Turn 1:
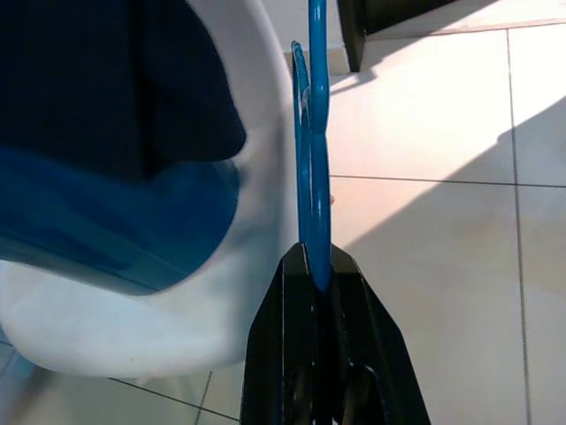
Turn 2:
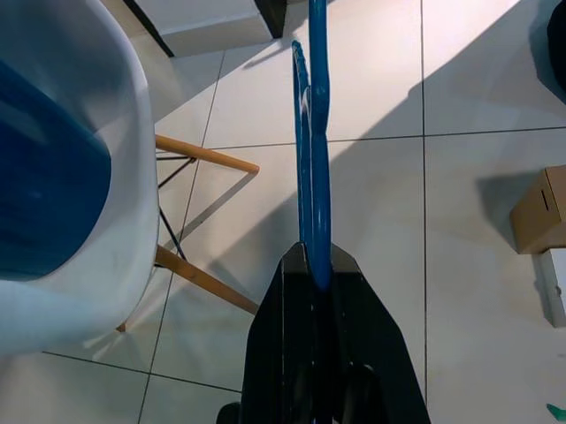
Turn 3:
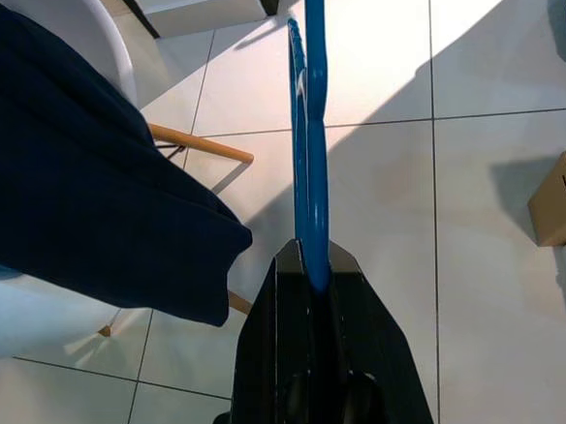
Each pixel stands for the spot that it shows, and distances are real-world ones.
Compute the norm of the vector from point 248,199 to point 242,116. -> 23 centimetres
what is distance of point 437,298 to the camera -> 69 centimetres
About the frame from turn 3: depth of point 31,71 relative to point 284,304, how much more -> 23 centimetres
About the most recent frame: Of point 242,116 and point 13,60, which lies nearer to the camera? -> point 13,60
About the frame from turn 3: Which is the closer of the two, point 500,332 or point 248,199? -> point 500,332
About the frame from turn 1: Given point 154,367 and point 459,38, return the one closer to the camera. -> point 154,367
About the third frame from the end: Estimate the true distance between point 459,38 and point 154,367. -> 110 centimetres
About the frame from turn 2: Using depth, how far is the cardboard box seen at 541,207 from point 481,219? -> 18 centimetres
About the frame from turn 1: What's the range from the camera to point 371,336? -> 7 centimetres
